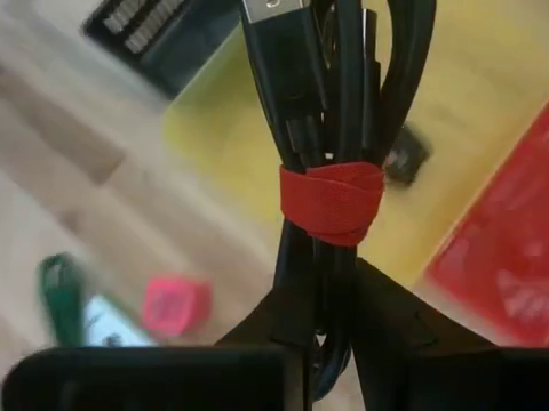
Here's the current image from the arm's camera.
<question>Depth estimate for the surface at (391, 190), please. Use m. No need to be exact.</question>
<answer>About 0.27 meters.</answer>
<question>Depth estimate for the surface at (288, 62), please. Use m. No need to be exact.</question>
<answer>About 0.08 meters.</answer>
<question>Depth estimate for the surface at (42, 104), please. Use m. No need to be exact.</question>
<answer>About 0.35 meters.</answer>
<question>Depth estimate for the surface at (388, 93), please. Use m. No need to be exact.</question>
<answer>About 0.08 meters.</answer>
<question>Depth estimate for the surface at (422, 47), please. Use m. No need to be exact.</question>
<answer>About 0.08 meters.</answer>
